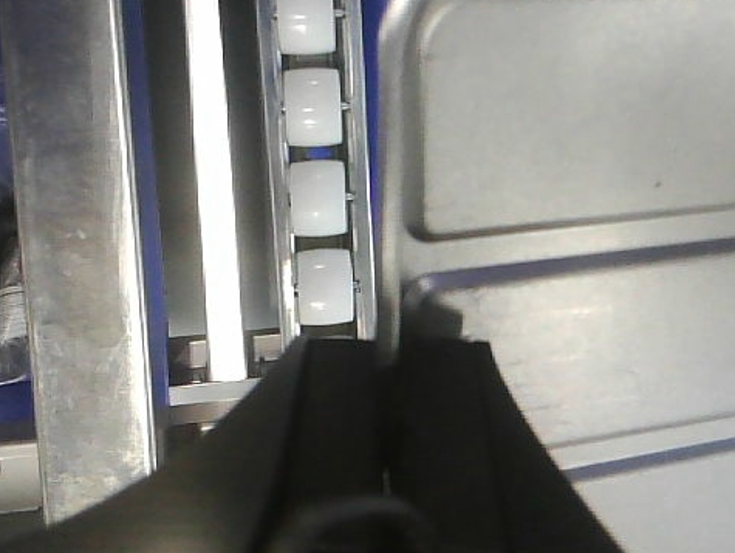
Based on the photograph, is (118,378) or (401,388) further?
(118,378)

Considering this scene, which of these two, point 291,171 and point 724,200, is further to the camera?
point 291,171

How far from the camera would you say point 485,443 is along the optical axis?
0.085 metres

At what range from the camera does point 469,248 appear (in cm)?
12.6

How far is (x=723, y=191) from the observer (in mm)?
141

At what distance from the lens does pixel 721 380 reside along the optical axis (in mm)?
153

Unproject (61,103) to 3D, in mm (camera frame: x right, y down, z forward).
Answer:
(-98, -56, 244)

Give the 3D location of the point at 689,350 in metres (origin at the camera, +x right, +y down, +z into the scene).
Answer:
(0.062, 0.014, 0.149)

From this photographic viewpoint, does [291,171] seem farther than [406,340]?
Yes

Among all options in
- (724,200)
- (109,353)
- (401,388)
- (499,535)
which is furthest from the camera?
(109,353)

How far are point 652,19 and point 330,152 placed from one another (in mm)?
186

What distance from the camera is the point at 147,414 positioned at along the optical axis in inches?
10.03

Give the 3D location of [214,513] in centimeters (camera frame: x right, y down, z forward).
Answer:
(-1.3, 2.1, 6.9)

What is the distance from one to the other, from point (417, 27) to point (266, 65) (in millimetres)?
191

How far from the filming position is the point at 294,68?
0.967 feet

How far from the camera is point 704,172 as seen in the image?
5.45 inches

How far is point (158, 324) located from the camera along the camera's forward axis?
26.1 centimetres

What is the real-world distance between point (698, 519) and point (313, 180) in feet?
0.609

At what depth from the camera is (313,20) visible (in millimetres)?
291

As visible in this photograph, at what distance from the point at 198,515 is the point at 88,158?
20.2 centimetres

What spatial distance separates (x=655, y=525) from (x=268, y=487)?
0.111m

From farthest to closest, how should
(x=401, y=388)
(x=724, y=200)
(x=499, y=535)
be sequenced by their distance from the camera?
(x=724, y=200)
(x=401, y=388)
(x=499, y=535)
